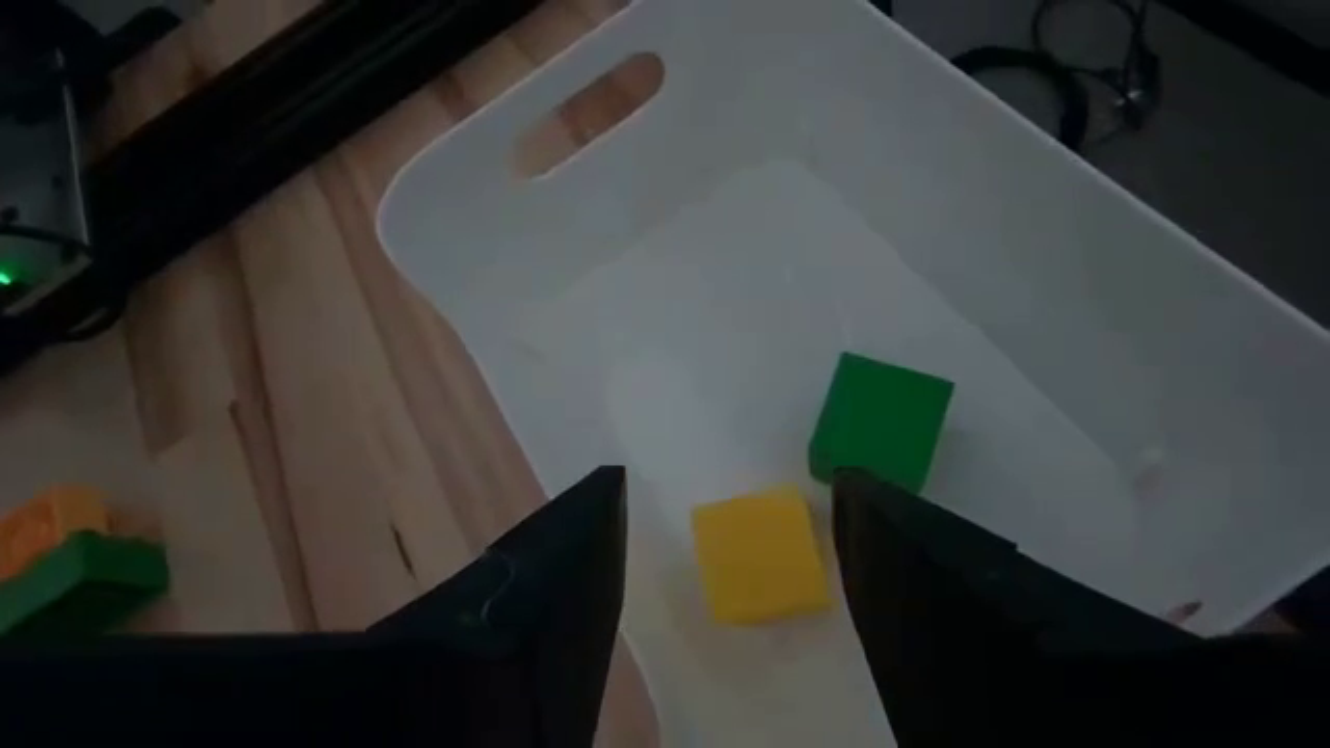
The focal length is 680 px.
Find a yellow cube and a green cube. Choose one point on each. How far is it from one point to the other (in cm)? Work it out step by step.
Yellow cube: pixel (757, 551), depth ≈ 17.1 cm
Green cube: pixel (880, 422), depth ≈ 17.4 cm
Difference across the image ≈ 4.6 cm
Depth difference = 17.4 − 17.1 = 0.3 cm
Distance = √(difference across the image² + depth difference²) = √(4.6² + 0.3²) = 4.6 cm
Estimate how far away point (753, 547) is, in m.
0.172
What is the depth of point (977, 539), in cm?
7.8
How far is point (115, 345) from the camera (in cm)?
32.9
